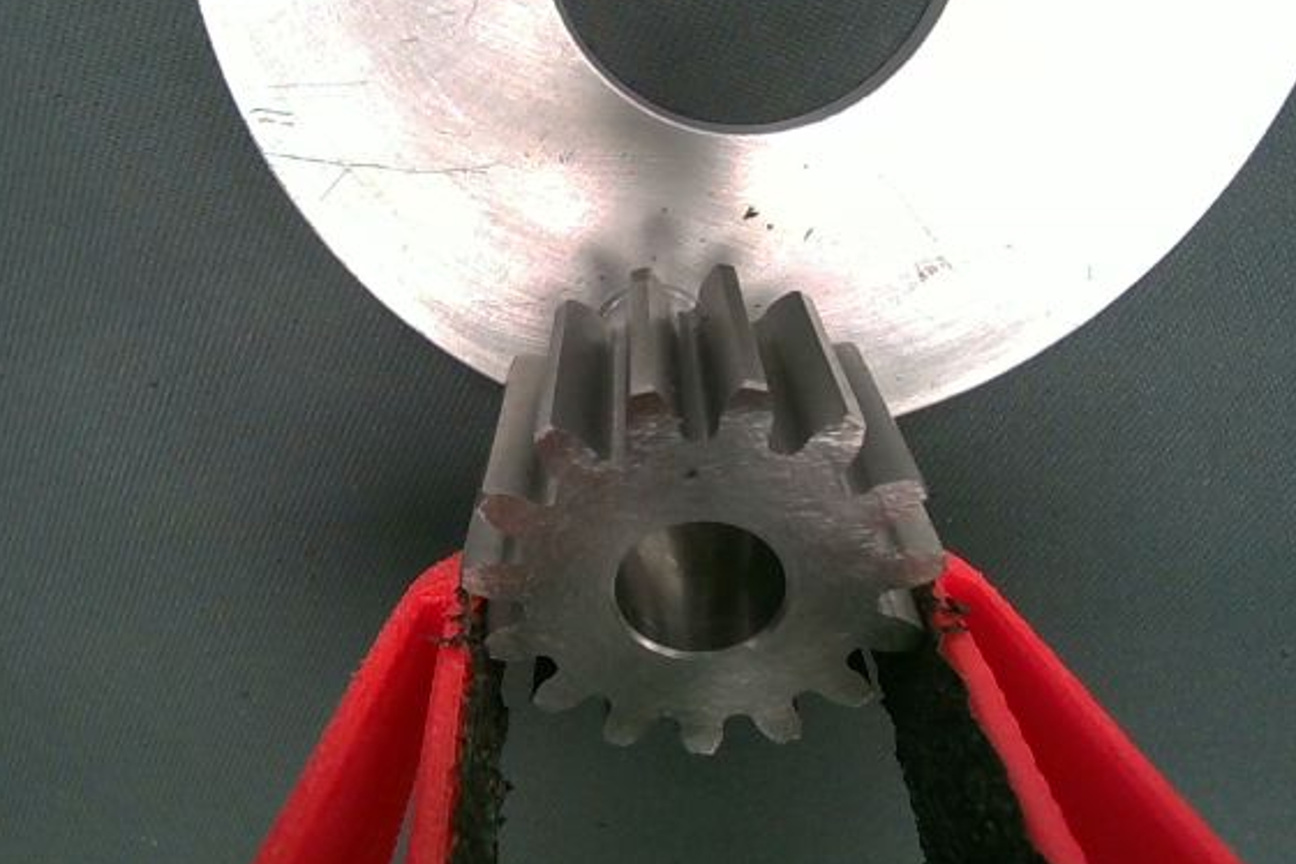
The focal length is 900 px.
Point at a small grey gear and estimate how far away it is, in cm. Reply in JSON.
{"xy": [675, 557], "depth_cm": 8.4}
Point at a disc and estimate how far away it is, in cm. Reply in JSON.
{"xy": [1091, 84], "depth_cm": 10.6}
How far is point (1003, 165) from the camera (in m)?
0.110
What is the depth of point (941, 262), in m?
0.116
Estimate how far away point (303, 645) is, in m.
0.152
